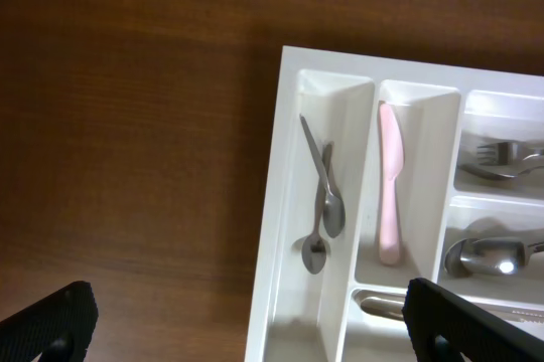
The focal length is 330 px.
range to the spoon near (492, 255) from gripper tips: 36.3cm
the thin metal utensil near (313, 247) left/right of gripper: Right
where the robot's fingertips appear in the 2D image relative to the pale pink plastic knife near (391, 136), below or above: Below
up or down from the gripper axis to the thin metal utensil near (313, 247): Down
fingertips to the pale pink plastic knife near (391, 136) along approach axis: 26.7cm
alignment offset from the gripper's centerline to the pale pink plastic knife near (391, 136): 14.9cm to the right, 3.8cm down
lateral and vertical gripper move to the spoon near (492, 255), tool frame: 25.7cm to the right, 15.2cm down
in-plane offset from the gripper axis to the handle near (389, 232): 15.0cm to the right, 13.5cm down
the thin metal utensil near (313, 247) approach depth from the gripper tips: 21.2cm
